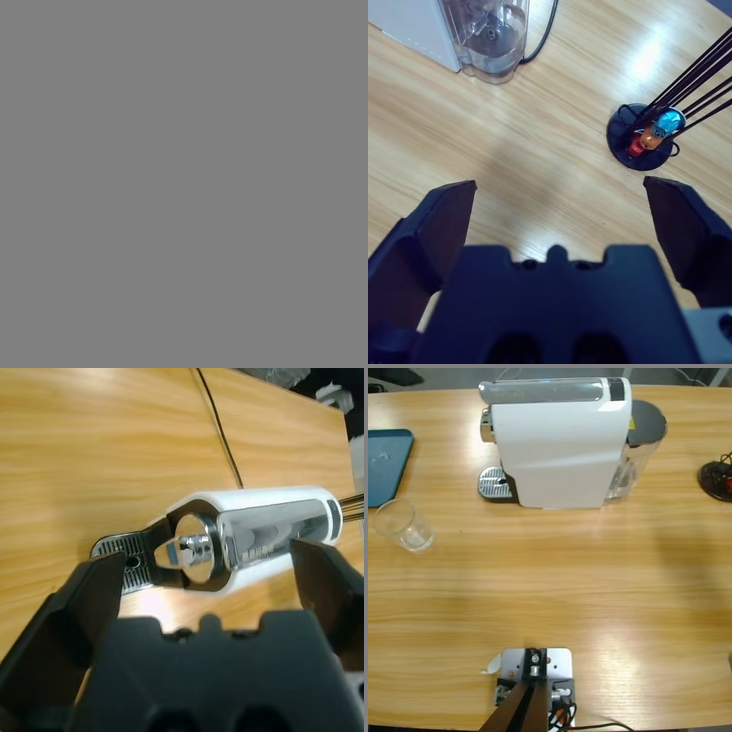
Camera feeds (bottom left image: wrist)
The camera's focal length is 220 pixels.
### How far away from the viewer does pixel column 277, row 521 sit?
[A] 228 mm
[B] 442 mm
[A]

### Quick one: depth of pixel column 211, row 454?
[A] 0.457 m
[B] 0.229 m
[A]

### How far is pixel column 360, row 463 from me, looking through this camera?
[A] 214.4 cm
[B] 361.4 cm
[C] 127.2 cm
[A]

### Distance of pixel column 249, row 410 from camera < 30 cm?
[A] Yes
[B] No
[B]

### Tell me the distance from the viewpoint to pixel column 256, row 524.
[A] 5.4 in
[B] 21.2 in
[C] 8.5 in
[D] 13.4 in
[C]

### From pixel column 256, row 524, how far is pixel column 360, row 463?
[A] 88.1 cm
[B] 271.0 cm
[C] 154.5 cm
[B]

